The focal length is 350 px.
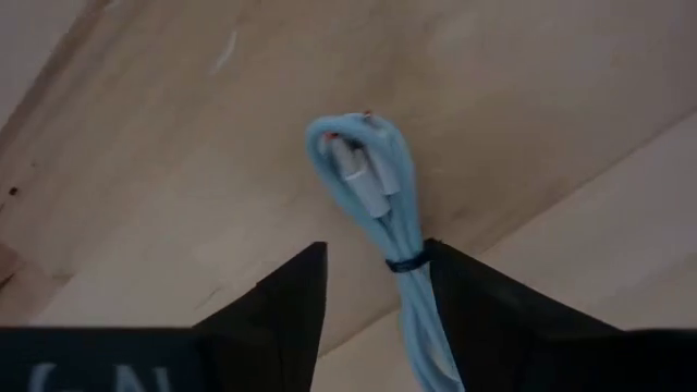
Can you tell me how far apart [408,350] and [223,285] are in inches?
2.75

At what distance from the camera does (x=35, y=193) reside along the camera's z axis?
112 mm

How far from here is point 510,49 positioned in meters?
0.10

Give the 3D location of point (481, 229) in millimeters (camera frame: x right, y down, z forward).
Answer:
(45, 10, 120)

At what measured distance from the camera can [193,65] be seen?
0.10m

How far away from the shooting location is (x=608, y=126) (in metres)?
0.10

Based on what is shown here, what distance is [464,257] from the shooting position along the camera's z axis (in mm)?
93

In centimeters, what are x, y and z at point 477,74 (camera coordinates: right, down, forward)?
(3.5, -3.5, 9.8)

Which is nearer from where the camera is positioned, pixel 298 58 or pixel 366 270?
pixel 298 58

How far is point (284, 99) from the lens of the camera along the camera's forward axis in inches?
3.95

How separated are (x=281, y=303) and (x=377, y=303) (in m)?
0.07

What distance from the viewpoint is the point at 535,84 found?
9.9 centimetres

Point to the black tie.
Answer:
(405,265)

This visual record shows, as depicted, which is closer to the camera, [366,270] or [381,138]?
[381,138]

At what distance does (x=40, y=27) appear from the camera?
0.299 feet

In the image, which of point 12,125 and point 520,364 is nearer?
point 520,364

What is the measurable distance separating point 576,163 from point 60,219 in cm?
16.9

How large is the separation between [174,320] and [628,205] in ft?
0.56
